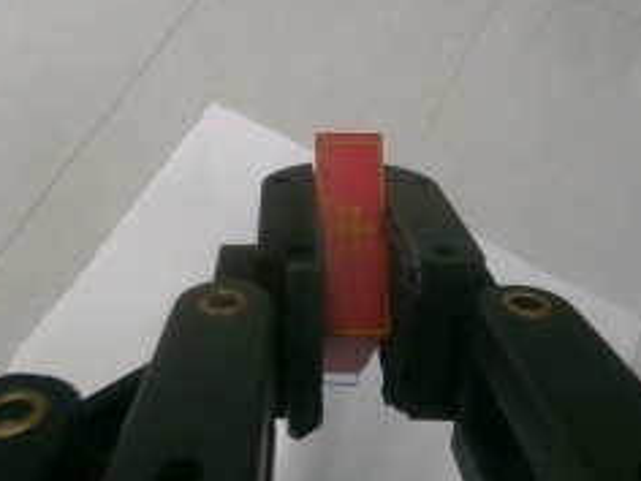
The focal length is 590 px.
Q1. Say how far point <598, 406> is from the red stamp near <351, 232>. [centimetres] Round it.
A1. About 5 cm apart.

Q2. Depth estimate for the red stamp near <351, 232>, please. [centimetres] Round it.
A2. I'd say 11 cm.

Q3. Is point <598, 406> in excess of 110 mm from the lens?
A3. No.

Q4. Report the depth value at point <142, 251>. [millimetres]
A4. I'd say 168 mm.

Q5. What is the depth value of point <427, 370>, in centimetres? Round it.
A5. Depth: 9 cm.

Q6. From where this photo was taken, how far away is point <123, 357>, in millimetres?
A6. Somewhere near 155 mm.

